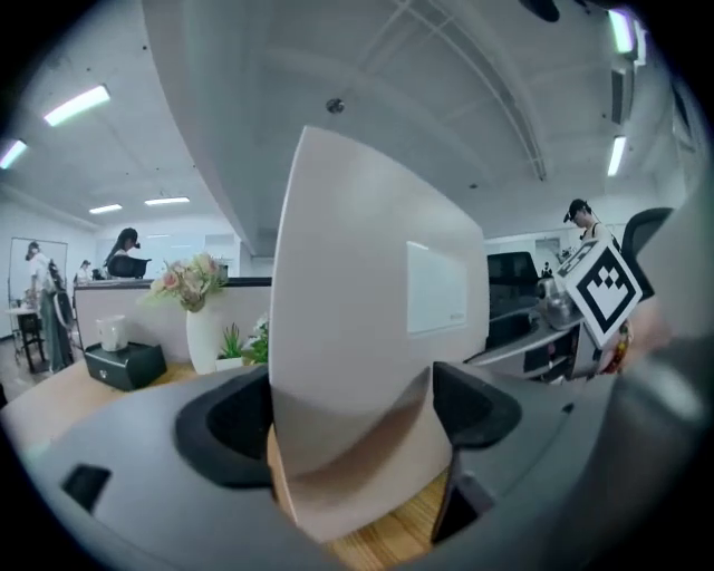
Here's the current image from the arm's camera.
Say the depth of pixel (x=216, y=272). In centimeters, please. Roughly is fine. Maybe 34cm.
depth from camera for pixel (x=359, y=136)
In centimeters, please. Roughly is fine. Estimated at 233cm.
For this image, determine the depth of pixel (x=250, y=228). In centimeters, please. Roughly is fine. About 363cm from the camera.
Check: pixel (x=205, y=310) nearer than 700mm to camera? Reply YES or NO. YES.
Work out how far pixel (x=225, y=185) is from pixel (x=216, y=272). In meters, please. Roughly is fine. I'd say 2.23m.
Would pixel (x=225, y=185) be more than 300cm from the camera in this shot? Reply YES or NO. NO.
